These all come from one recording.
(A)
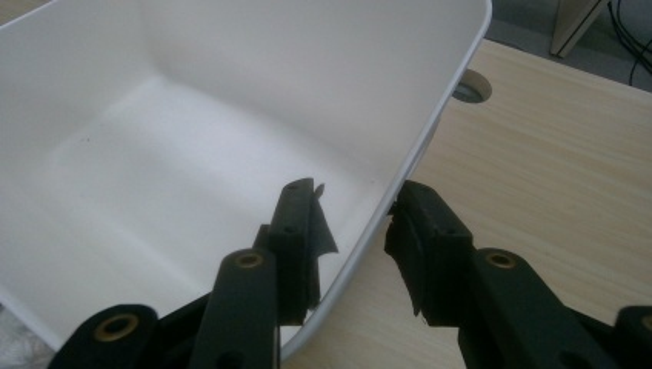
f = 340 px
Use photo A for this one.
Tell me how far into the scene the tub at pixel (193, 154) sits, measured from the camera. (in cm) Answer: about 26.3 cm
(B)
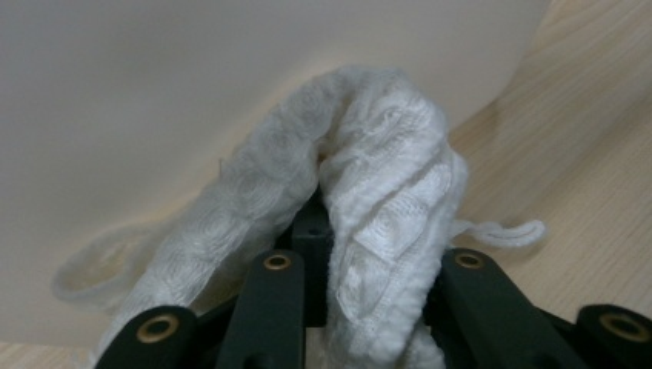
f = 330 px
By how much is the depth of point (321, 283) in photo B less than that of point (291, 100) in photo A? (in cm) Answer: 18.4 cm
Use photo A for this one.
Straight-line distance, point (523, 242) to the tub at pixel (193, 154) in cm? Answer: about 25.9 cm
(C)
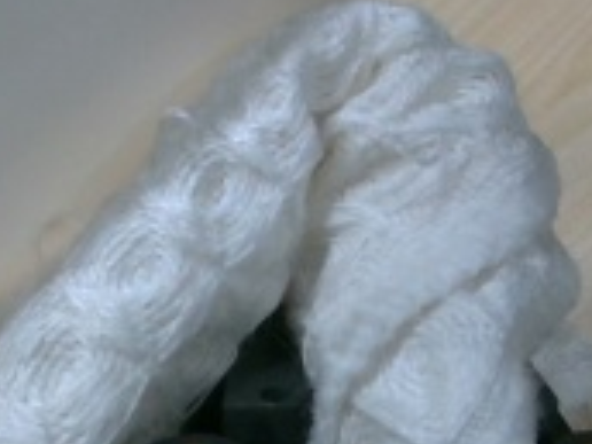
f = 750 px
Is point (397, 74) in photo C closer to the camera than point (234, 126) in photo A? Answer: yes
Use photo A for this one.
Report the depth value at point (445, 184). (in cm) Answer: about 26.5 cm
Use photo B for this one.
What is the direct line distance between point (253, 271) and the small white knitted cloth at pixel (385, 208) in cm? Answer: about 3.1 cm
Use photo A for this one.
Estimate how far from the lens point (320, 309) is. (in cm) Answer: about 7.8 cm
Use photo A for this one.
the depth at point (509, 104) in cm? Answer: about 31.4 cm
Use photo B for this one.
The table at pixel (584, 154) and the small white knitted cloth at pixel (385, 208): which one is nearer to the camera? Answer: the small white knitted cloth
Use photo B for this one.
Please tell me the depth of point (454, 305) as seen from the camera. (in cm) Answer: about 6.4 cm
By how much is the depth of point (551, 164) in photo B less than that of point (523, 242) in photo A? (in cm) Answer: 8.9 cm
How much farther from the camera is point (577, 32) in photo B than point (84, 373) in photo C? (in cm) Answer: 12.1 cm
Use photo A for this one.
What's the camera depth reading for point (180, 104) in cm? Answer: about 28.7 cm
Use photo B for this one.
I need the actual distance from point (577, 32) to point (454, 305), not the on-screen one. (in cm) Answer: about 21.4 cm
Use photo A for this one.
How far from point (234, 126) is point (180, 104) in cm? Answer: about 5.4 cm
